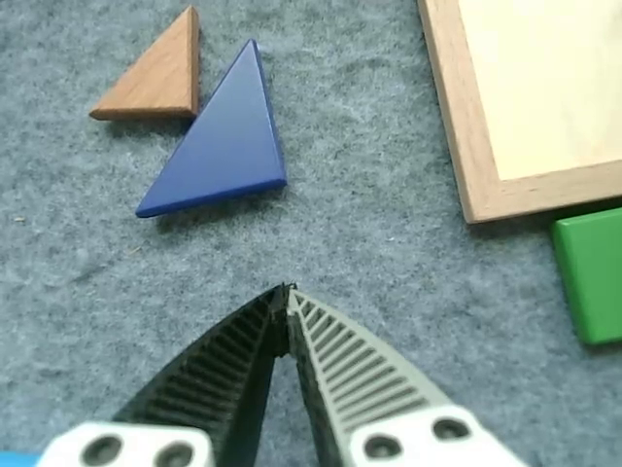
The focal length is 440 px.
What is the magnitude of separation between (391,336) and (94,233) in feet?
0.333

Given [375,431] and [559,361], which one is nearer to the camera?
[375,431]

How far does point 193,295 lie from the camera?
14.1 centimetres

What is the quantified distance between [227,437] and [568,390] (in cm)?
10.1

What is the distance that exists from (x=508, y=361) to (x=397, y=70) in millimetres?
94

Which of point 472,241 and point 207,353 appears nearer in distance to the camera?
point 207,353

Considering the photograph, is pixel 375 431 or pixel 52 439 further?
pixel 52 439

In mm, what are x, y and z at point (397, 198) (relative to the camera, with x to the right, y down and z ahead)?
(27, -11, 136)

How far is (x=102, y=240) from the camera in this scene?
145 millimetres

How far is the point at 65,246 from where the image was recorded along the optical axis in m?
0.146

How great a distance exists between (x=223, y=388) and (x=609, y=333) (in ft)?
0.336

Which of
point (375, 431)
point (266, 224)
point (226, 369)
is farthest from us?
point (266, 224)

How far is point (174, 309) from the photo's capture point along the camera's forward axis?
14.1 cm

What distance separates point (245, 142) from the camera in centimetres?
13.3

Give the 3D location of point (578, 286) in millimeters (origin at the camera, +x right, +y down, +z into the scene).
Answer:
(73, 14, 121)

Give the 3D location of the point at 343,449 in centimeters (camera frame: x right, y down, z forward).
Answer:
(0.5, 3.6, 7.3)

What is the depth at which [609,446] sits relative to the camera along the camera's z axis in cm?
12.3

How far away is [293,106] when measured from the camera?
0.466 ft

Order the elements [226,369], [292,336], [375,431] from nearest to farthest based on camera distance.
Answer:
1. [375,431]
2. [226,369]
3. [292,336]

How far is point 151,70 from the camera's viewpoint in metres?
0.138

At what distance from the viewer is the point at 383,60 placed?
0.459 feet

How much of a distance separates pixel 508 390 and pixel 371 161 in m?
0.079

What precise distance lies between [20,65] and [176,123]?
6.2cm
